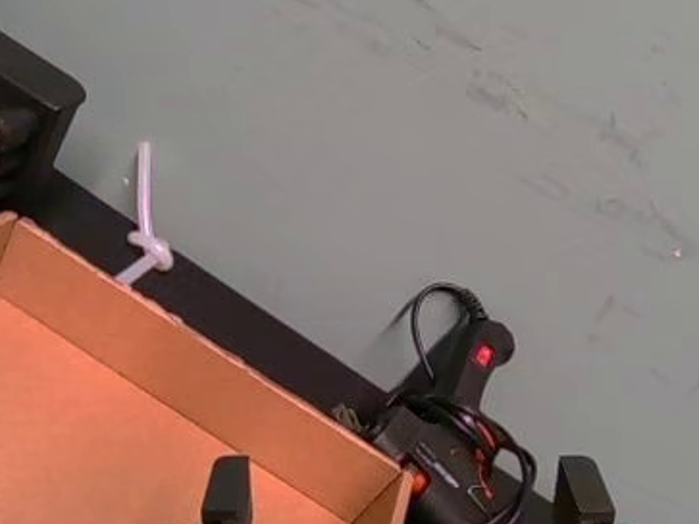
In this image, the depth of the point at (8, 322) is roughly 13 in.
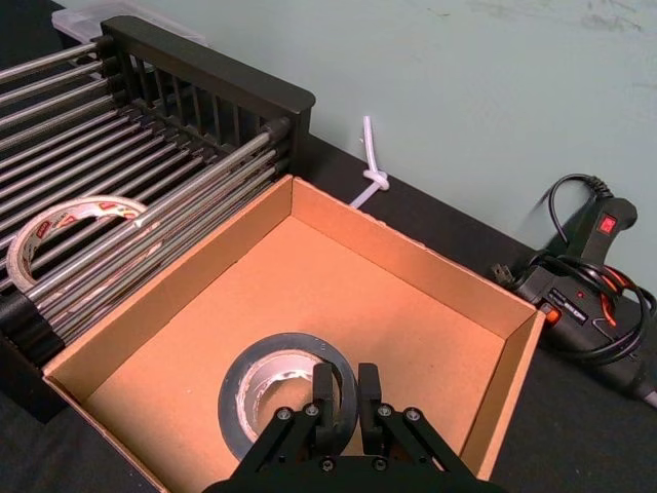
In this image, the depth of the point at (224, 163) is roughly 10 in.
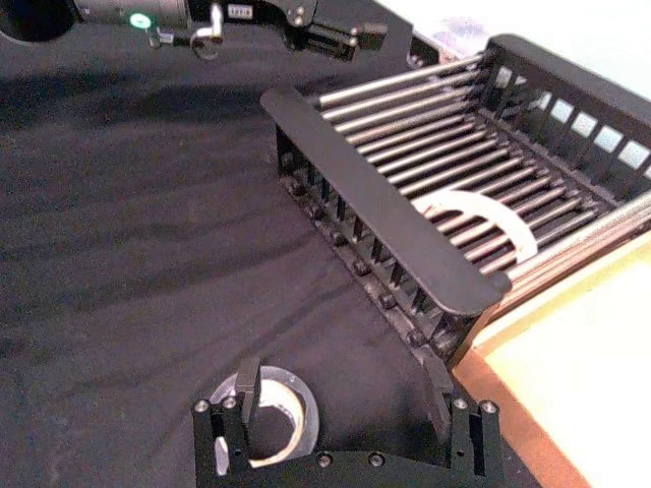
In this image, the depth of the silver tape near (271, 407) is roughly 9 in.
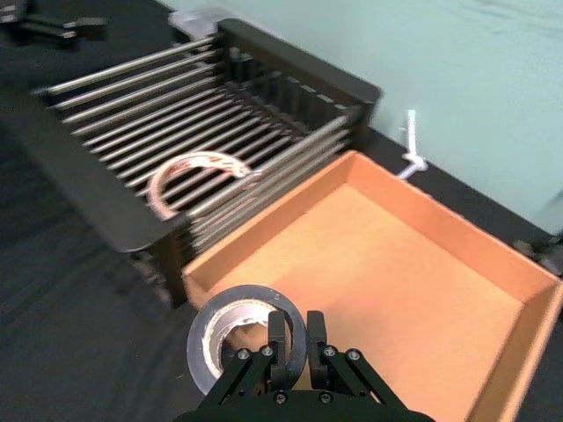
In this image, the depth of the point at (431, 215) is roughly 12 in.
